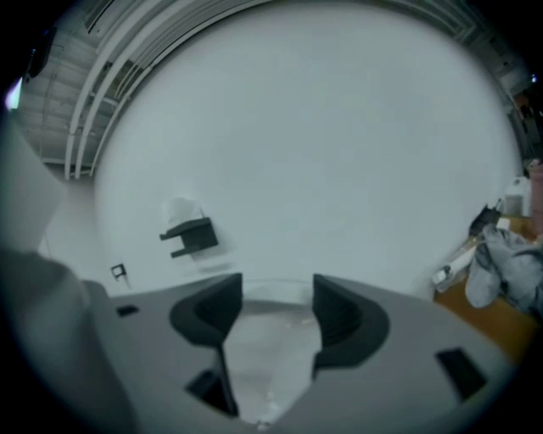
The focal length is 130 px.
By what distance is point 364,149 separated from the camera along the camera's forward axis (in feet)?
0.974

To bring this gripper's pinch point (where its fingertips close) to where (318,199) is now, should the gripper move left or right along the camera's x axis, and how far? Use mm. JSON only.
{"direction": "right", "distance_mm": 124}

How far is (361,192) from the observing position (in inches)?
12.15

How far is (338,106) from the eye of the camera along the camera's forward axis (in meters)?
0.297

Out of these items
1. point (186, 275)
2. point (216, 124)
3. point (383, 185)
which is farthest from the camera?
point (186, 275)

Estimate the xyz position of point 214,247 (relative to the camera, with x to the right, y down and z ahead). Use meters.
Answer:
(-0.207, 0.116, 0.404)

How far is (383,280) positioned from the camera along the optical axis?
12.07 inches

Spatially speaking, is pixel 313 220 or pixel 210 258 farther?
pixel 210 258

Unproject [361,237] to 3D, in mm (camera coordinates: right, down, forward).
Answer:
(244, 69, 316)

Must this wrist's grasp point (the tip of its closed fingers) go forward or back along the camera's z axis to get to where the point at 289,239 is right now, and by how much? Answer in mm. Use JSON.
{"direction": "forward", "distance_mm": 247}

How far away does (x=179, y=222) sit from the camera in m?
0.340

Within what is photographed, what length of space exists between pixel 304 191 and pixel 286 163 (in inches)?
3.73

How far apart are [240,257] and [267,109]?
478mm

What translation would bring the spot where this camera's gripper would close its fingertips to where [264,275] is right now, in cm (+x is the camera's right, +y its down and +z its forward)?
(-2.6, 14.1, 26.9)

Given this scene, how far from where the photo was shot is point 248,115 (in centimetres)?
35.1

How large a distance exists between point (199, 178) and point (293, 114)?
36.7cm

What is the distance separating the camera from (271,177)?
1.152 feet

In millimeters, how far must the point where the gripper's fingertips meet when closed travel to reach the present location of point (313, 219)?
260

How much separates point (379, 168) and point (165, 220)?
663 millimetres

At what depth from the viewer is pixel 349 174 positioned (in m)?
0.311

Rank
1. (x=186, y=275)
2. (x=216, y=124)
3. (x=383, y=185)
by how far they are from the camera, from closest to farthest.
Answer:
1. (x=383, y=185)
2. (x=216, y=124)
3. (x=186, y=275)

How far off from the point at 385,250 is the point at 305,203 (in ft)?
0.931

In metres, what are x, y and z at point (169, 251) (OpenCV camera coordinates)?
(-0.464, 0.168, 0.456)

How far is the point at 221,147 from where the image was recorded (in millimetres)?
375

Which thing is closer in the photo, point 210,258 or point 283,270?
point 283,270

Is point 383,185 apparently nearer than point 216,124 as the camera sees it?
Yes

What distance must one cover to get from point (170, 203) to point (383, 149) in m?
0.670
